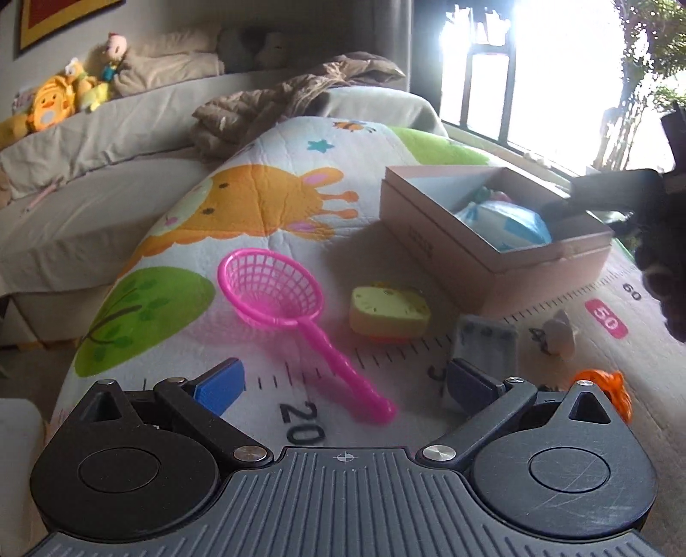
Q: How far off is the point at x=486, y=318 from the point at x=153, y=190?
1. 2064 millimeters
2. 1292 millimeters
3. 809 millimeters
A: 3. 809 millimeters
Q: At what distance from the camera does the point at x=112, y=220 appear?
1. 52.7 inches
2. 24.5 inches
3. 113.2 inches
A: 2. 24.5 inches
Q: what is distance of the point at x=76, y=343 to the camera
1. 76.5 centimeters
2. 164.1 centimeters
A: 1. 76.5 centimeters
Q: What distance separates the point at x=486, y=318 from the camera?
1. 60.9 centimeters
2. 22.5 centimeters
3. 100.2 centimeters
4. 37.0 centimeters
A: 2. 22.5 centimeters
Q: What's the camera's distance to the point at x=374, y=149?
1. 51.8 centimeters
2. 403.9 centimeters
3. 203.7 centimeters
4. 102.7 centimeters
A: 1. 51.8 centimeters
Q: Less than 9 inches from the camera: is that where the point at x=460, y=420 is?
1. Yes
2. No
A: 1. Yes
